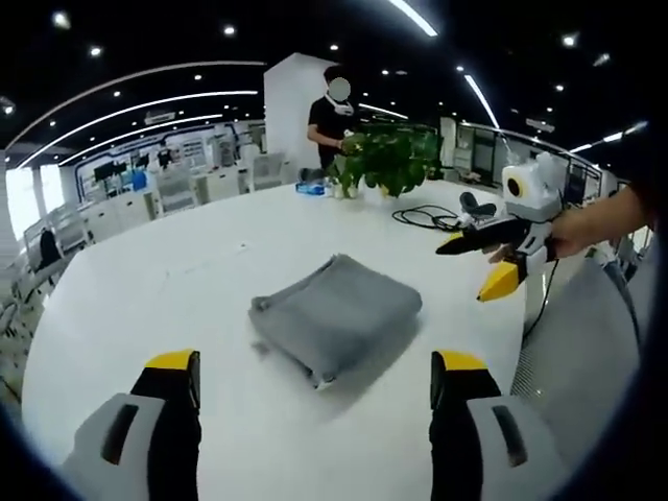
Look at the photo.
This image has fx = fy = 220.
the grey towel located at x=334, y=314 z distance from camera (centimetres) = 24.2
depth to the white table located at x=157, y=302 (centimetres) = 32.2
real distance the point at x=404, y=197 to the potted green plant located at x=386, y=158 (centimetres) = 32.3
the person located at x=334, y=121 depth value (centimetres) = 144.9
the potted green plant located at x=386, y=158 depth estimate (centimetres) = 66.5
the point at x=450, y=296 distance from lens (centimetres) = 33.9
